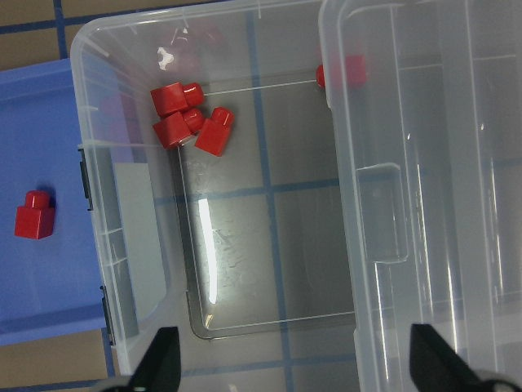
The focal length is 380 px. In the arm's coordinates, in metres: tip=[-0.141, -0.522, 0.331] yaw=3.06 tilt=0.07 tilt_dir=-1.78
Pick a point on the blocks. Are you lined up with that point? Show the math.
Blocks: pixel (187, 119)
Spot straight below the gripper: (272, 230)
Gap right in the picture ~ -0.101 m
Gap up in the picture ~ 0.139 m
Picture right, in the arm's axes = (cos(yaw), sin(yaw)) = (cos(3.06), sin(3.06)) = (-0.997, 0.082)
Picture up, in the arm's axes = (-sin(yaw), cos(yaw)) = (-0.082, -0.997)
Move = gap right * picture right + gap up * picture up = -0.101 * (-0.997, 0.082) + 0.139 * (-0.082, -0.997) = (0.089, -0.147) m
New position = tip + move = (-0.141, -0.522) + (0.089, -0.147) = (-0.052, -0.669) m
Distance to move = sqrt(0.089**2 + (-0.147)**2) = 0.172 m
Lined up (within 0.02 m)? 0.172 >= 0.02, so no
